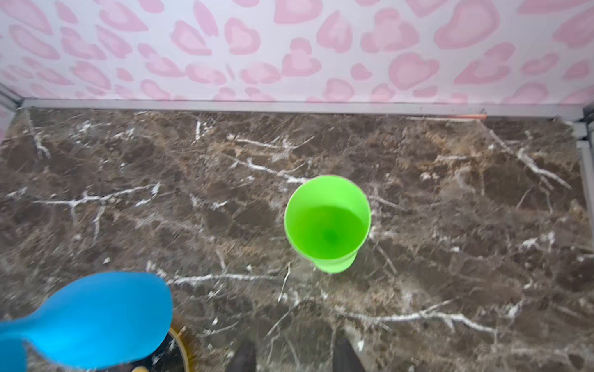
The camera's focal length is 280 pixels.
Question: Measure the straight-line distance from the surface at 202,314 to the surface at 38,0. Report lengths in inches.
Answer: about 20.1in

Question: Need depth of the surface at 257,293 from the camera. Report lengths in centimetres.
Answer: about 41.8cm

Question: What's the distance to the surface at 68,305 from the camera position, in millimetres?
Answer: about 212mm

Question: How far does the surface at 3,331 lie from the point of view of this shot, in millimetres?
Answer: about 172mm

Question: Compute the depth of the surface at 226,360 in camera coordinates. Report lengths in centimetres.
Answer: about 39.3cm

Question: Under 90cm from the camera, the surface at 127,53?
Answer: yes

